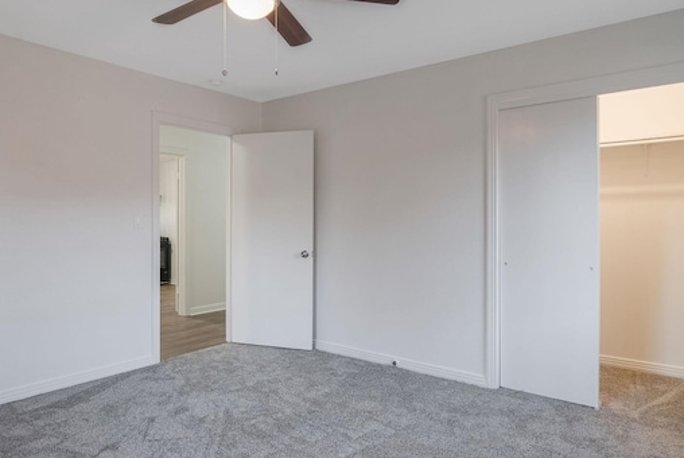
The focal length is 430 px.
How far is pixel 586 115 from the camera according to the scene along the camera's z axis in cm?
301

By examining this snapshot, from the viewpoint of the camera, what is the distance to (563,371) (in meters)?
3.10

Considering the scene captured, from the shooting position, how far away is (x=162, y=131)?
17.4ft

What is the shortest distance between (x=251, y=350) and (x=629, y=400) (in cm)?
304

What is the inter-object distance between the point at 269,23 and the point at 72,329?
8.69 feet

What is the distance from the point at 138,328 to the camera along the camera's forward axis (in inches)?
140

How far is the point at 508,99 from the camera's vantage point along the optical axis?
10.7 feet

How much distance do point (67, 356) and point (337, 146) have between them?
2865mm

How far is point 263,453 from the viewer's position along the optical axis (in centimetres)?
230

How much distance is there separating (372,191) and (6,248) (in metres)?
2.84

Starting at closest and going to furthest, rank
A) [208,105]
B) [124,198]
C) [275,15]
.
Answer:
[275,15], [124,198], [208,105]

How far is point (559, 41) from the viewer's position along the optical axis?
3069 mm

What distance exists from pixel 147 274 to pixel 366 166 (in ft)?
7.08

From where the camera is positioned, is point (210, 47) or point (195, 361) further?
point (195, 361)

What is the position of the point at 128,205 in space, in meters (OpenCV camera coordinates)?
(-1.79, -0.20, 3.47)

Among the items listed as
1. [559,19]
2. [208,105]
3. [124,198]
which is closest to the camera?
[559,19]

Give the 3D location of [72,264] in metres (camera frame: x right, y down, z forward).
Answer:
(-2.06, 0.27, 3.13)

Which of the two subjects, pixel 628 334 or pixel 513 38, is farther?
pixel 628 334

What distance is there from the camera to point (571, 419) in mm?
2822

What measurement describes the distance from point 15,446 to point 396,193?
123 inches

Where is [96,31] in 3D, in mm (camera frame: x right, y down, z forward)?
(-1651, -1324, 2770)

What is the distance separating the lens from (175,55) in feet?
10.6
